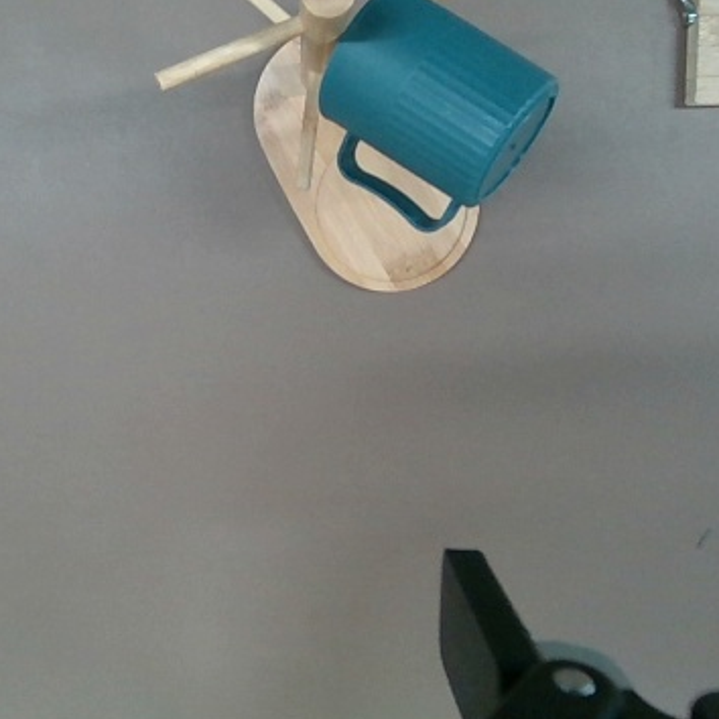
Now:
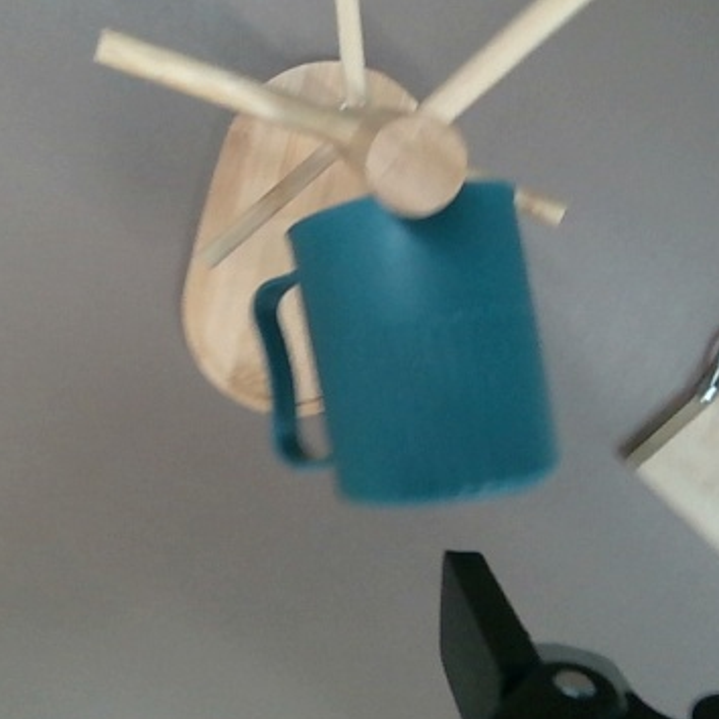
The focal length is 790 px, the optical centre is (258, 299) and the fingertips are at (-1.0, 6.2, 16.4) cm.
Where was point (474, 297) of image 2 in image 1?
[428, 38]
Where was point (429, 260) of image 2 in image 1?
[390, 41]
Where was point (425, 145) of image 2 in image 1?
out of view
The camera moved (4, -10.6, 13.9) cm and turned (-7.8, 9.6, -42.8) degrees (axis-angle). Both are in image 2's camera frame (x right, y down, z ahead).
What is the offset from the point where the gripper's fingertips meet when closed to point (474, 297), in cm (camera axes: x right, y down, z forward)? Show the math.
In image 1: (428, 38)
Lens distortion: small
Corrected for the turn = (428, 38) rotated by (7.8, -9.6, 42.8) degrees = (478, 78)
Shift in y = 78 - 297 = -219 px
Pixels from centre = 78 - 299 = -221 px
Depth = (focal length * move down - pixels from centre * move ahead) / shift = (790 * (-10.6) - (-221) * 13.9) / (-219) = (-8374 - (-3071.9)) / (-219) = -5302.1 / (-219) = 24.2 cm
Right of the camera = (x - centre x) * depth / focal length = (474 - 258) * 24.2 / 790 = 6.6 cm
Down from the camera = (y - centre y) * depth / focal length = (297 - 299) * 24.2 / 790 = -0.1 cm
Offset = (right, down, depth) - fingertips = (6.6, -0.1, 24.2) - (-1.0, 6.2, 16.4) = (7.6, -6.3, 7.8) cm
Between the fingers? no
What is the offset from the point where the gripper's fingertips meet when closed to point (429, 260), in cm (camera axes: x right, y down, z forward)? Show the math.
In image 1: (390, 41)
Lens distortion: small
Corrected for the turn = (390, 41) rotated by (7.8, -9.6, 42.8) degrees = (450, 53)
Shift in y = 53 - 260 = -207 px
Pixels from centre = 53 - 299 = -246 px
Depth = (focal length * move down - pixels from centre * move ahead) / shift = (790 * (-10.6) - (-246) * 13.9) / (-207) = (-8374 - (-3419.4)) / (-207) = -4954.6 / (-207) = 23.9 cm
Right of the camera = (x - centre x) * depth / focal length = (429 - 258) * 23.9 / 790 = 5.2 cm
Down from the camera = (y - centre y) * depth / focal length = (260 - 299) * 23.9 / 790 = -1.2 cm
Offset = (right, down, depth) - fingertips = (5.2, -1.2, 23.9) - (-1.0, 6.2, 16.4) = (6.2, -7.4, 7.5) cm
Between the fingers? no
